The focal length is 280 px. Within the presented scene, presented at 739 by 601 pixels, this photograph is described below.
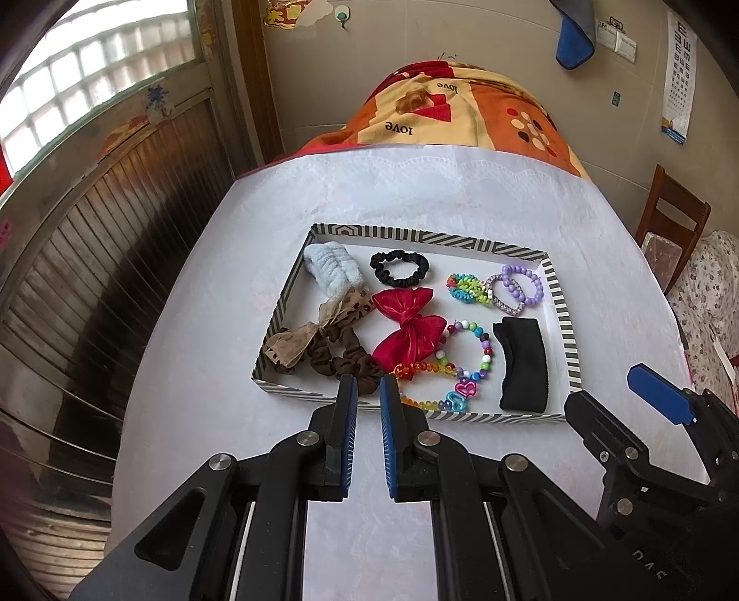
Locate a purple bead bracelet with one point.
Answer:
[524, 286]

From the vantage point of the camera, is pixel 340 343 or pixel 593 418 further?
pixel 340 343

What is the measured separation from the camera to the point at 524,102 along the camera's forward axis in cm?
49.6

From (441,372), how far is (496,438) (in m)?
0.09

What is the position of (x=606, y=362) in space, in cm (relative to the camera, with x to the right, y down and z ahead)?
(31.6, 6.9, 27.6)

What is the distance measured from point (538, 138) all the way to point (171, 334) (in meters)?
0.77

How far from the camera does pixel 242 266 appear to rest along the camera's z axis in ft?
1.23

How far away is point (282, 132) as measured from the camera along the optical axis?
73.5 cm

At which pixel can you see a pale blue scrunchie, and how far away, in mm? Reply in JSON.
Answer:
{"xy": [330, 268], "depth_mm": 321}

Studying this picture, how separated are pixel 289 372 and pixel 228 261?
0.21m

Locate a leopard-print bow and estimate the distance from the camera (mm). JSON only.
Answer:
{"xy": [318, 324], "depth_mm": 285}

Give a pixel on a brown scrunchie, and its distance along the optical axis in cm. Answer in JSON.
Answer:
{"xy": [341, 356], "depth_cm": 28.5}

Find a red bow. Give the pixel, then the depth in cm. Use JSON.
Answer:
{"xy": [407, 328], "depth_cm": 29.4}

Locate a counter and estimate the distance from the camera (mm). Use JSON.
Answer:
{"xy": [416, 202], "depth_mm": 422}

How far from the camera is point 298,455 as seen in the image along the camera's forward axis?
0.07 m

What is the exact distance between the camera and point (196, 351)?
0.986ft

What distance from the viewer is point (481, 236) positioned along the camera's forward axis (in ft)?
1.32

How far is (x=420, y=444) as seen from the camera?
7.5 cm

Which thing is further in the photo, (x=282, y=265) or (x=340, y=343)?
(x=282, y=265)

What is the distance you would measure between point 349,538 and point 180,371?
0.26 meters

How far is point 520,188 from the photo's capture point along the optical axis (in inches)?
16.57

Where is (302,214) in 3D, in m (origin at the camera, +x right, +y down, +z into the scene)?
(-0.109, -0.156, 0.436)

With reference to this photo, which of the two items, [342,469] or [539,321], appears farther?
[539,321]
